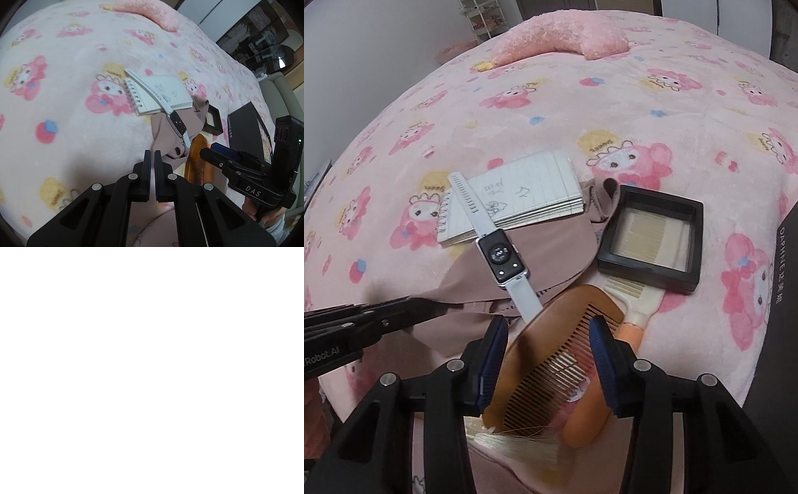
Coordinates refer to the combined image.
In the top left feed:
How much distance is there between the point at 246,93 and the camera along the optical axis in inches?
22.66

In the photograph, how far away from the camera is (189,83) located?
0.280 meters

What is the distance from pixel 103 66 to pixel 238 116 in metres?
0.389

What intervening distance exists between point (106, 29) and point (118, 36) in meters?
0.047

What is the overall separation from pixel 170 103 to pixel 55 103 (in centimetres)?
18.9

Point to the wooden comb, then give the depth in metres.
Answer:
[197, 163], 0.197 metres

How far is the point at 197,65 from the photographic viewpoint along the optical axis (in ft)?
1.119

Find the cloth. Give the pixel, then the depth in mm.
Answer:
[163,133], 182 mm

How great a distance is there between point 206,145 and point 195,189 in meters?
0.184

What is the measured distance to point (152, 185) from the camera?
0.468 ft

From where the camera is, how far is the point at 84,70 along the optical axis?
14.9 cm

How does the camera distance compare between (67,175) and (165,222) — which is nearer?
(67,175)

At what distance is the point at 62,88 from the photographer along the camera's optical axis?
124 millimetres

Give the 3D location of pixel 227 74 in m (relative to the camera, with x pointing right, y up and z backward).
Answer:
(0.406, 0.261, -0.480)

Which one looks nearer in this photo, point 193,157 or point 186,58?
point 193,157

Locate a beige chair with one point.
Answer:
[281,94]

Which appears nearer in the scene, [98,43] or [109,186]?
[109,186]

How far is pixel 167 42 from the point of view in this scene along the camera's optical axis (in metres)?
0.303

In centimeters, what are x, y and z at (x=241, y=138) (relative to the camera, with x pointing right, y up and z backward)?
(25.8, -4.1, -25.9)

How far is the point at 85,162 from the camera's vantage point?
116 millimetres
